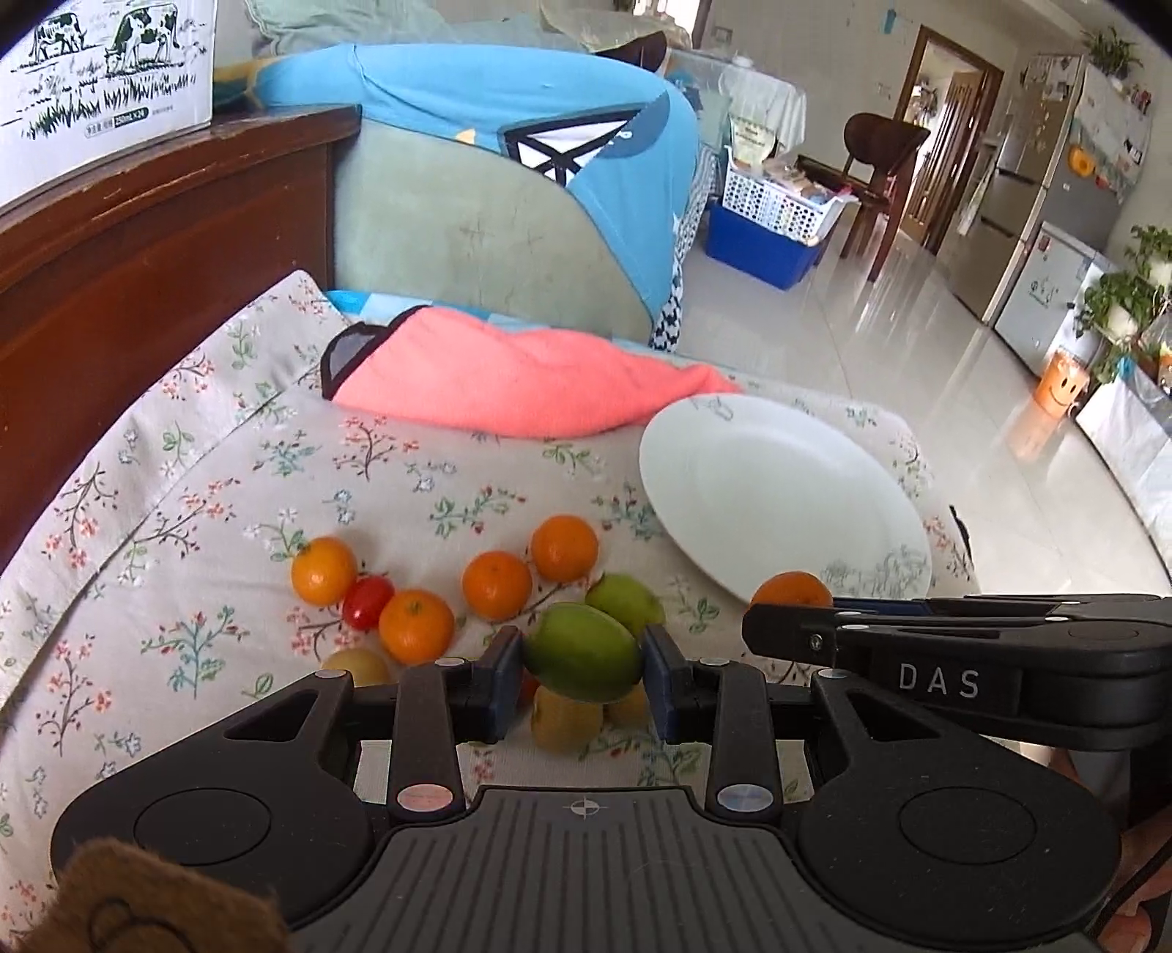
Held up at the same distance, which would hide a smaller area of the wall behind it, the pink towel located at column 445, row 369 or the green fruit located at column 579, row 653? The green fruit
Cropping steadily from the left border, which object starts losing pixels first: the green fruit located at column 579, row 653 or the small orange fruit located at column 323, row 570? The small orange fruit
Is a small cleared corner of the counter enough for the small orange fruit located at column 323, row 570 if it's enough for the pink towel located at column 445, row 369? Yes
